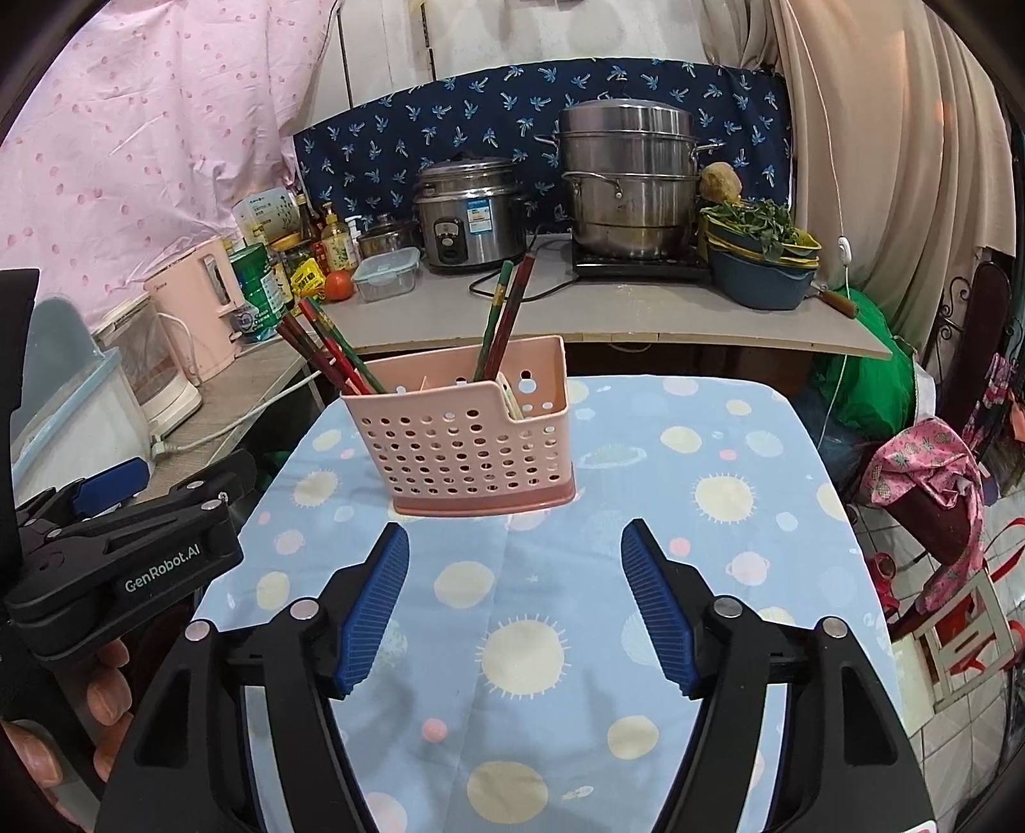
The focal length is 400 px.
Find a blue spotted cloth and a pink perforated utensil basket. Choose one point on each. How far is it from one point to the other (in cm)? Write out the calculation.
Blue spotted cloth: at (360, 160), depth ≈ 89.7 cm
Pink perforated utensil basket: at (446, 446), depth ≈ 32.1 cm
Difference in the image plane ≈ 89.2 cm
Depth difference = 89.7 − 32.1 = 57.6 cm
Distance = √(difference in the image plane² + depth difference²) = √(89.2² + 57.6²) = 106.2 cm
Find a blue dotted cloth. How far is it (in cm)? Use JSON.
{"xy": [517, 698], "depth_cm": 23.3}
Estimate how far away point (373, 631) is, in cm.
8.2
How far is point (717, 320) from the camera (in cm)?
57.0
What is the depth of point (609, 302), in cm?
64.2
